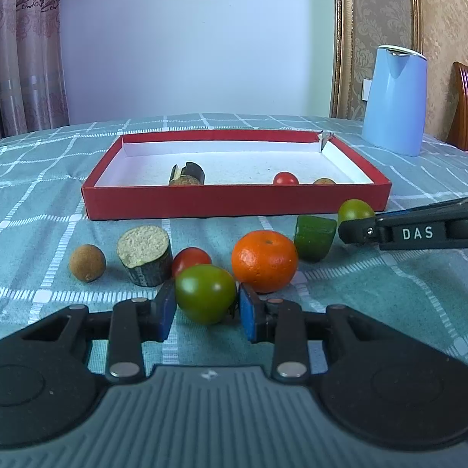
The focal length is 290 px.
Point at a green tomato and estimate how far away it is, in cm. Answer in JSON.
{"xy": [205, 293], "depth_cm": 13.9}
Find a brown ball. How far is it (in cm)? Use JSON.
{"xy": [87, 262], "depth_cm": 17.7}
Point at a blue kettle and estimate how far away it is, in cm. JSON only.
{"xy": [394, 98], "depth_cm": 46.0}
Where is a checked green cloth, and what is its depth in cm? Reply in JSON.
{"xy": [6, 213], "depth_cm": 26.4}
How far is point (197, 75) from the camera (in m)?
1.097
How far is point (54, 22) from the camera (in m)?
0.959
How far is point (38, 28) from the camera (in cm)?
88.8
